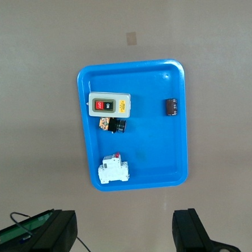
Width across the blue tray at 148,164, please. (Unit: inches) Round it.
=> For the blue tray at 148,164, the width is 10 in.
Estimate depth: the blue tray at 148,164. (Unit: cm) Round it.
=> Seen from the camera, the blue tray at 148,164 lies at a depth of 62 cm.
